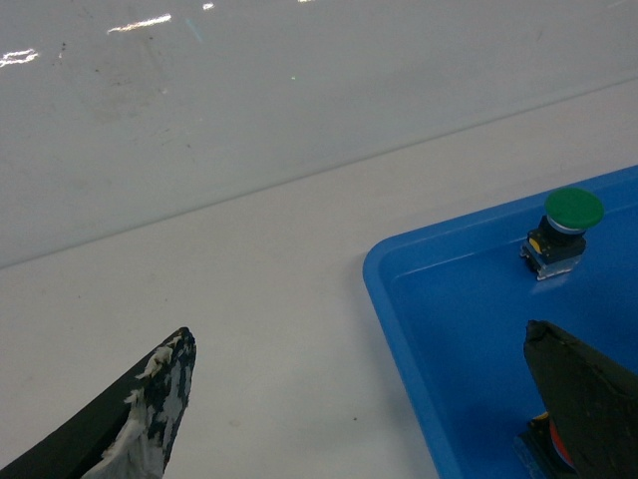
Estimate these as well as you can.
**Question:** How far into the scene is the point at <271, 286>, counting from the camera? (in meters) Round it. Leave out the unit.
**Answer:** 0.38

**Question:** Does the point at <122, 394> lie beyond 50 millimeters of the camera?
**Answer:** yep

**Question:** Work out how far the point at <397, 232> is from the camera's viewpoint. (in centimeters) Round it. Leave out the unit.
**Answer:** 40

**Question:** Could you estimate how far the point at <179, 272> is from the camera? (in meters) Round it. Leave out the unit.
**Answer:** 0.41

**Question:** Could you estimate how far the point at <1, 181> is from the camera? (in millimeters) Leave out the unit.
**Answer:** 406

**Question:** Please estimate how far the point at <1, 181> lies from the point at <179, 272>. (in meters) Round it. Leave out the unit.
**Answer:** 0.20

